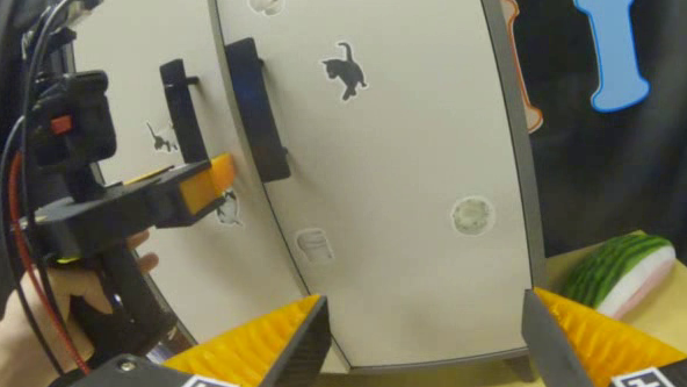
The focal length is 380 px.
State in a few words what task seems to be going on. Possibly opening a cabinet
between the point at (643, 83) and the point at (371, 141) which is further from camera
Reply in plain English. The point at (643, 83), it's more distant.
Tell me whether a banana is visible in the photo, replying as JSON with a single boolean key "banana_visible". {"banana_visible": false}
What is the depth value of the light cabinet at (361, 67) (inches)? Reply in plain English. About 12.5 inches.
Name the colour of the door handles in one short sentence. The door handles are black.
